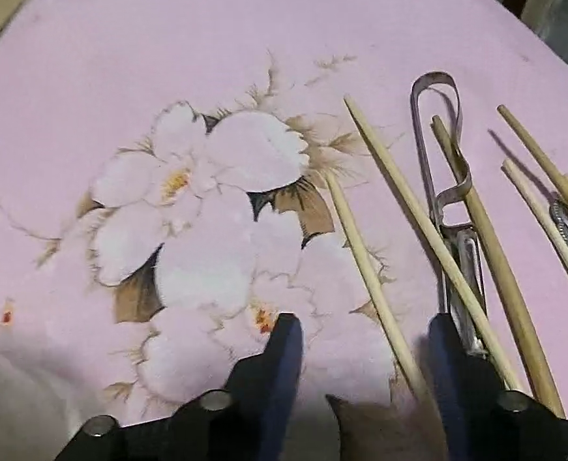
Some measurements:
Question: What depth does the camera see the spot at pixel (62, 325) at? (Unit: cm)
Answer: Estimated at 13.3 centimeters.

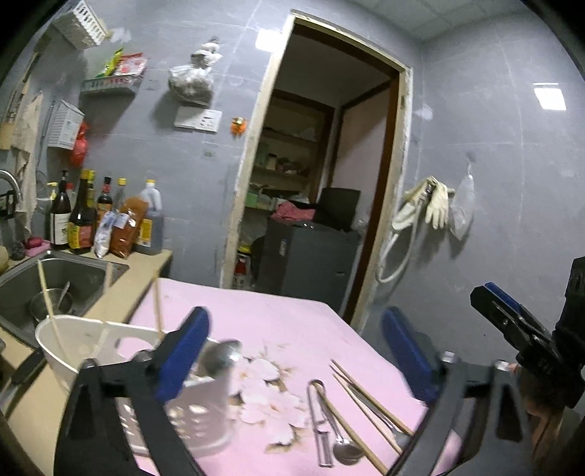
Question: What depth does the camera see the spot at pixel (382, 78) at? (Unit: cm)
Answer: Estimated at 130.0 centimeters.

